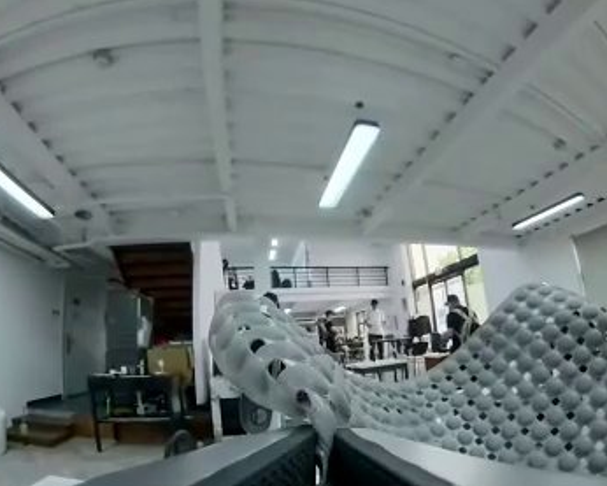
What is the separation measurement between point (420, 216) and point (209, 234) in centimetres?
305.1

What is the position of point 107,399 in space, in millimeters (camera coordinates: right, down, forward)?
(-2538, 1839, 2579)

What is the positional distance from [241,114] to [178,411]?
3.215m

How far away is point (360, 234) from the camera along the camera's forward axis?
3927 mm

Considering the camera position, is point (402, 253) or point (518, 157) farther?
point (402, 253)

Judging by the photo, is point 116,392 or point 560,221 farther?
point 560,221

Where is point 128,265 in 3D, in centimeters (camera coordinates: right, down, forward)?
(-273.9, 26.3, 380.7)

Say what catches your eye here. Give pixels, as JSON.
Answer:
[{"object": "bath mat", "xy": [527, 378]}]

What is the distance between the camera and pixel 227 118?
2068 mm

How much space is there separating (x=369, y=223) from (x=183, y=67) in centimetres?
286.0

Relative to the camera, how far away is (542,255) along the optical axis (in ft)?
13.507

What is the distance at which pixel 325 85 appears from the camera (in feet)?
5.988

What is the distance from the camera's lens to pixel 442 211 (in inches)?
146.86

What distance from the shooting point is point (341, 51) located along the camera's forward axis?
157.3 cm

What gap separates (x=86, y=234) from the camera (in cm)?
313.0

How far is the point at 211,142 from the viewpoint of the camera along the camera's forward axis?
91.11 inches

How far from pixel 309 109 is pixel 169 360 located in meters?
3.011

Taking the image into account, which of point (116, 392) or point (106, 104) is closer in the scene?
point (106, 104)
